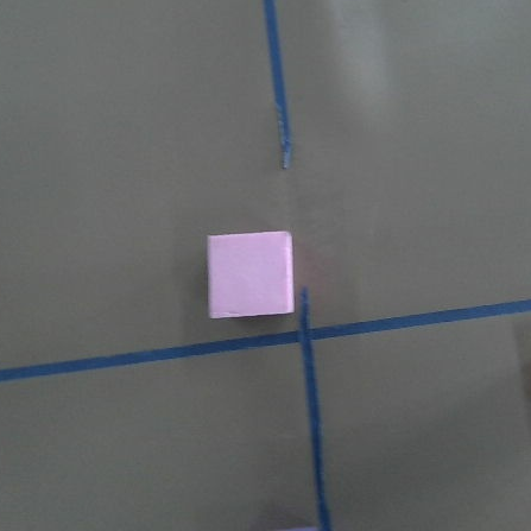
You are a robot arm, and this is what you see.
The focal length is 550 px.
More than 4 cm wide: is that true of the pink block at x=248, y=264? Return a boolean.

True

